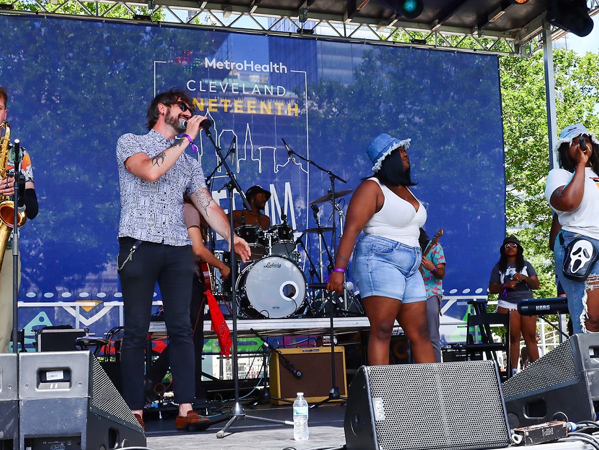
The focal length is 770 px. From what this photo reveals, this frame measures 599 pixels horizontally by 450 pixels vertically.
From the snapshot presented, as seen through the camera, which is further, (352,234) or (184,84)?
(184,84)

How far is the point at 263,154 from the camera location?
30.1ft

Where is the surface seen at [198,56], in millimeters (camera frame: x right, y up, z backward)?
(-1180, 1974, -9050)

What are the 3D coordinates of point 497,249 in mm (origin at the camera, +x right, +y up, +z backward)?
(2496, -303, -9669)

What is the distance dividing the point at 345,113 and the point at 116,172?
2.83m

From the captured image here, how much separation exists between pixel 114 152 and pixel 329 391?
148 inches

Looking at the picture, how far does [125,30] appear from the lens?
884cm

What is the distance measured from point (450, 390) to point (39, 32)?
7.44 meters

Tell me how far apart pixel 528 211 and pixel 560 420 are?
1856cm

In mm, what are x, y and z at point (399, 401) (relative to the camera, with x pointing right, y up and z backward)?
(317, -561, -2464)

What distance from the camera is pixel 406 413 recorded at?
2.46 m

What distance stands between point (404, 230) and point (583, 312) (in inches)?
41.5

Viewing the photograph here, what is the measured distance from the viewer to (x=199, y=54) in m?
9.05

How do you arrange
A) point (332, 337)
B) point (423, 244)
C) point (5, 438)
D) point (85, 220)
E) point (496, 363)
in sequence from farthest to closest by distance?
point (85, 220), point (423, 244), point (332, 337), point (496, 363), point (5, 438)

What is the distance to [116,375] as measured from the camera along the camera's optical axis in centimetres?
611

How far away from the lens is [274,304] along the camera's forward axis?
23.1 feet

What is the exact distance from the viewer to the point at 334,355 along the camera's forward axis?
21.9ft

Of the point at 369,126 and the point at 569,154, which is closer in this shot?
the point at 569,154

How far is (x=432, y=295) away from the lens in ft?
22.4

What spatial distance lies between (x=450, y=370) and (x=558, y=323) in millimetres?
5744

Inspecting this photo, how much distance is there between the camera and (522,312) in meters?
6.17

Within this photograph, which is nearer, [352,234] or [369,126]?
[352,234]

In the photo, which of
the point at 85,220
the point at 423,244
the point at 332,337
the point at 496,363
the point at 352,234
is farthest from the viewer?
the point at 85,220
